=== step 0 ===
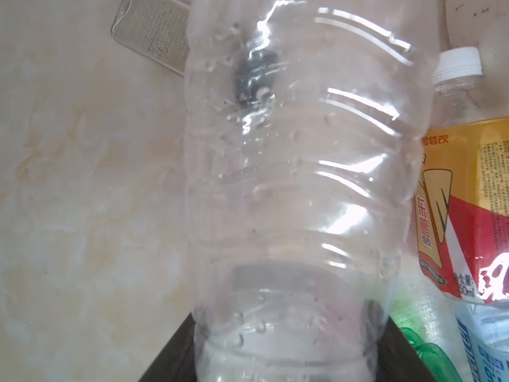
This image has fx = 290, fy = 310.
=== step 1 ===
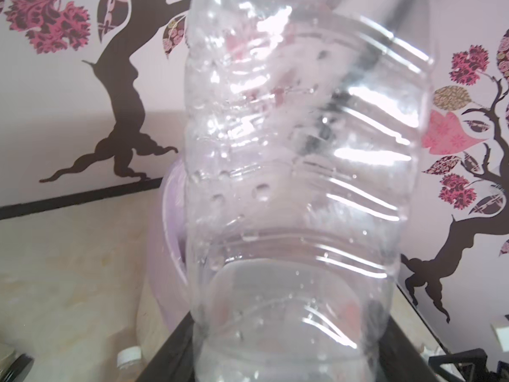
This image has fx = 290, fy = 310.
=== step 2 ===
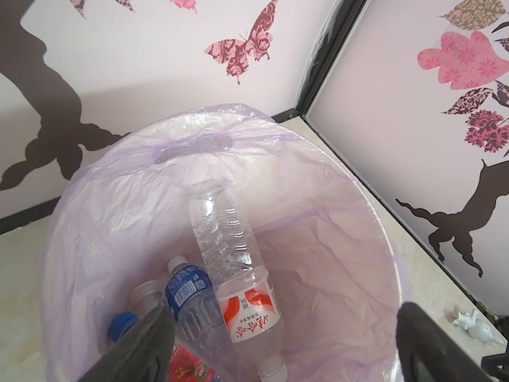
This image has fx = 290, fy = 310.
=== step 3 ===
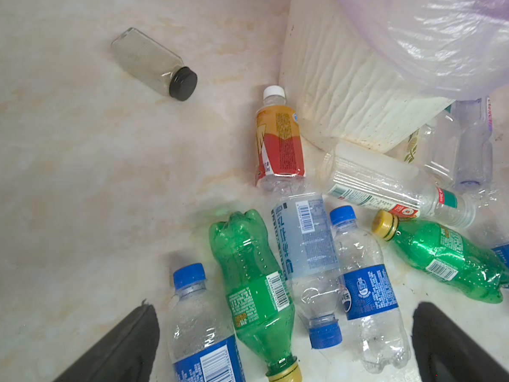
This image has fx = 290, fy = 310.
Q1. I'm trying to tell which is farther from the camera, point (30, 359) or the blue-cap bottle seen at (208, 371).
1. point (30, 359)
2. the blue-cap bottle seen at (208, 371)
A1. 1.

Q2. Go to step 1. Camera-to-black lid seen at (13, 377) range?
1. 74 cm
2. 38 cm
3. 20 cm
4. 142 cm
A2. 2.

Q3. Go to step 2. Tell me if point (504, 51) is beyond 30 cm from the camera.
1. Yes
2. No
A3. 1.

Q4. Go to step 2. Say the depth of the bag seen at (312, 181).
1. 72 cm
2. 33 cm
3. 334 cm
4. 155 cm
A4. 2.

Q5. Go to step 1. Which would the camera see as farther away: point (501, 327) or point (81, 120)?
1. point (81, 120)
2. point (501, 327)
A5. 1.

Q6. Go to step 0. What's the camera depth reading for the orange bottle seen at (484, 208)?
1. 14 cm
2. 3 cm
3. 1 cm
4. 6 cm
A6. 1.

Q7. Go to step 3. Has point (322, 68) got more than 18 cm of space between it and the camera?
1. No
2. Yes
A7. 2.

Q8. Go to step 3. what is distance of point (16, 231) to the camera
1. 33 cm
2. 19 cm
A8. 1.

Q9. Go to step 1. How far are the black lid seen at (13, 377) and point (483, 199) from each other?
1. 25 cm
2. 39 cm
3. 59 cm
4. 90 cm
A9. 4.

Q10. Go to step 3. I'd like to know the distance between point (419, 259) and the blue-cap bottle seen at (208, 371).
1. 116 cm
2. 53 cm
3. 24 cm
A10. 3.

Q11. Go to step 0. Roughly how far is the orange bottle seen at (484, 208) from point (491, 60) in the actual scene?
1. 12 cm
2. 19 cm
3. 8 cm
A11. 3.

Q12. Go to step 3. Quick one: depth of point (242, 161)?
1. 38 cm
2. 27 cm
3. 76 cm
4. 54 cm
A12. 1.

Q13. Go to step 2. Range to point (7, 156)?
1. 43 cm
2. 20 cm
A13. 1.

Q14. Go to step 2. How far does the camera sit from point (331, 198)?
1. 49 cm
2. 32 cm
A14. 2.

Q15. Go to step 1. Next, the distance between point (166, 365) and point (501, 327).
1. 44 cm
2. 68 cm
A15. 1.

